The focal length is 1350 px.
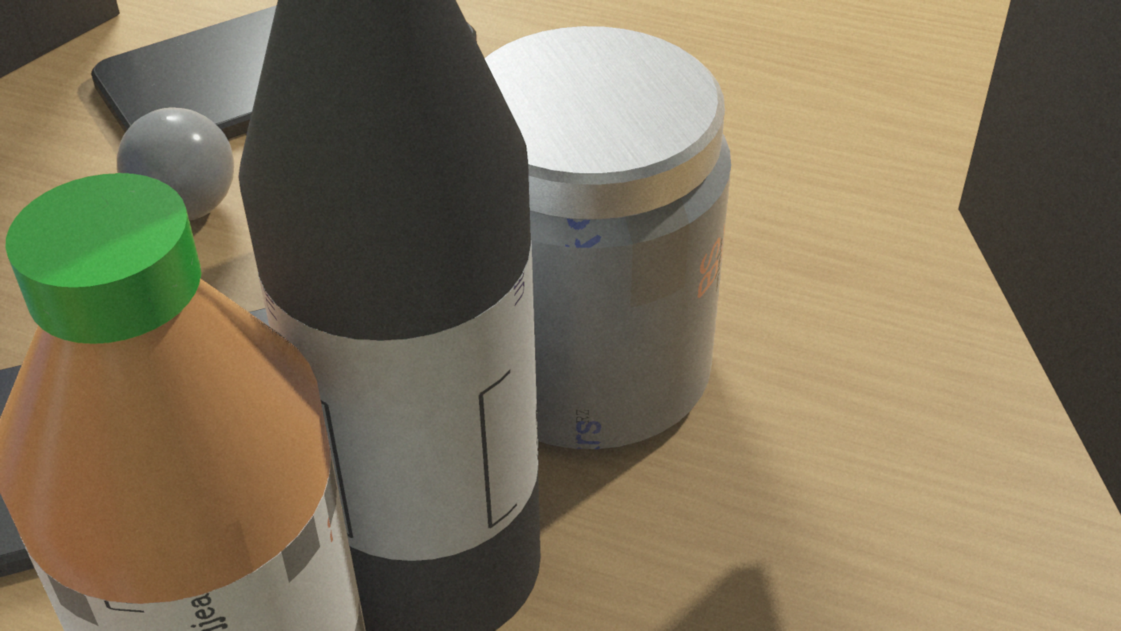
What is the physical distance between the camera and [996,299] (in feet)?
1.480

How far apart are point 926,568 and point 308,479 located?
0.190 m

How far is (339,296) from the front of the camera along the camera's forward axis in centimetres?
26.9

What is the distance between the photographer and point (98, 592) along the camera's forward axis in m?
0.252

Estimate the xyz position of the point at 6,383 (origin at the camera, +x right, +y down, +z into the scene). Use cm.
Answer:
(-17.0, 2.1, 41.6)

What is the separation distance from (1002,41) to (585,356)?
13.4 centimetres

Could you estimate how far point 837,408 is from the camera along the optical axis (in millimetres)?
416

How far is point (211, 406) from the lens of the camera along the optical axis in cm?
24.2

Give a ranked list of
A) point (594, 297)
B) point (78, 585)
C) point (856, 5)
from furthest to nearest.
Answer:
1. point (856, 5)
2. point (594, 297)
3. point (78, 585)

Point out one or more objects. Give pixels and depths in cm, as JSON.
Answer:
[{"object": "jar", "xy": [619, 227], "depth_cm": 34.4}]

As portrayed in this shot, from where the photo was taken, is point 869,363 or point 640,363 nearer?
point 640,363

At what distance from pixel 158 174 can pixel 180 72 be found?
3.81 inches

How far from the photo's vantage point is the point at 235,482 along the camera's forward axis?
24.6 cm

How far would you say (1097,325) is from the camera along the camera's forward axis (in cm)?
28.8

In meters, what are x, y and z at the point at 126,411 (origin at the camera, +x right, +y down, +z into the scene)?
(-0.075, 0.017, 0.235)

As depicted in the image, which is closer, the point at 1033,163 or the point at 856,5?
the point at 1033,163

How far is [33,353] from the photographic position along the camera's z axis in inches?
9.55

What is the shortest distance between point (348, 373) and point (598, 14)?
33.5cm
